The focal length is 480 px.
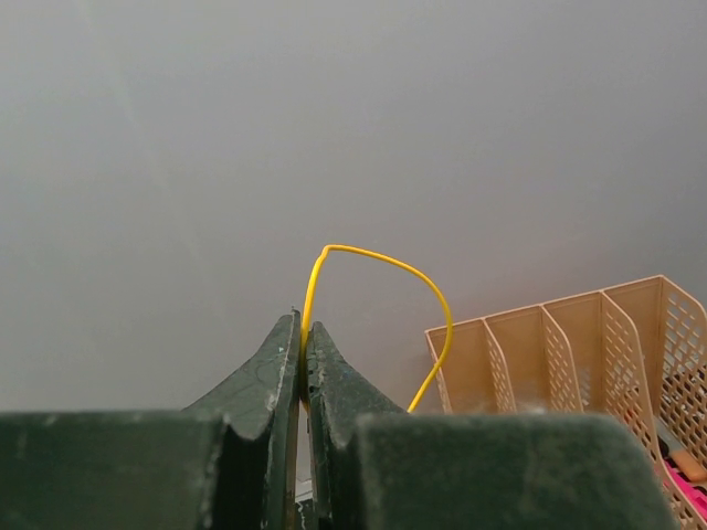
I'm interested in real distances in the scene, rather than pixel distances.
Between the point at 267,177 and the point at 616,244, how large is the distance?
1.750 feet

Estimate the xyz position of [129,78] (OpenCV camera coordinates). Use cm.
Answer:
(-24.8, -20.6, 50.8)

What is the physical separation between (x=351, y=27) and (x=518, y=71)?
0.214 metres

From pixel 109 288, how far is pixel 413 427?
66.1 centimetres

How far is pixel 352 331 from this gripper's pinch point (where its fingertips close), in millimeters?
581

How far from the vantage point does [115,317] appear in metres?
0.626

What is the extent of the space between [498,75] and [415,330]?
0.372m

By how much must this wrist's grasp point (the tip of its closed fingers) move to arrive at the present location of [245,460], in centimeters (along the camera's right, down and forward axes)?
(0.6, -0.1, -10.5)

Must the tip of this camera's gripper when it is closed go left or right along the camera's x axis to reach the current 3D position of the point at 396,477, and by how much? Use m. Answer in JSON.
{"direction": "right", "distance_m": 0.019}

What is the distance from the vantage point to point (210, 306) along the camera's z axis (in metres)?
0.651

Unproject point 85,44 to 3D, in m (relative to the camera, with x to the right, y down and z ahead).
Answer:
(-0.286, -0.236, 0.484)

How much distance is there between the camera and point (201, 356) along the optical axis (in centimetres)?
68.3

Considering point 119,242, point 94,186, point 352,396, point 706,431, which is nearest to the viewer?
point 352,396

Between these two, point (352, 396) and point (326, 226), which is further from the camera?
point (326, 226)

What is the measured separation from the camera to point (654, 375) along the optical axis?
74.8 centimetres

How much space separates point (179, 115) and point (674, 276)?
78.5cm

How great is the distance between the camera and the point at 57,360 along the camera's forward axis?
633 millimetres

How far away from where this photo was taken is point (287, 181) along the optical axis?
0.599 meters

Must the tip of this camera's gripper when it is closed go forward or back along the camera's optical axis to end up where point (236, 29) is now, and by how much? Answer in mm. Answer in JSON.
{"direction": "forward", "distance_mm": 362}

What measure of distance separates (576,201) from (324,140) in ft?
1.226

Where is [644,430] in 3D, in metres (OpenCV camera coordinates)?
(0.387, 0.221, 0.667)

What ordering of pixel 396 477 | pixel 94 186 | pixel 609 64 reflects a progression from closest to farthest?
pixel 396 477, pixel 94 186, pixel 609 64

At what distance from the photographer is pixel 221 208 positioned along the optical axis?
23.39 inches

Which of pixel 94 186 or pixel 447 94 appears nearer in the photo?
pixel 94 186

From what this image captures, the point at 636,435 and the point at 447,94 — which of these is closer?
the point at 447,94

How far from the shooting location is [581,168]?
2.233 feet

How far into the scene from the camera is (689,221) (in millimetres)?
762
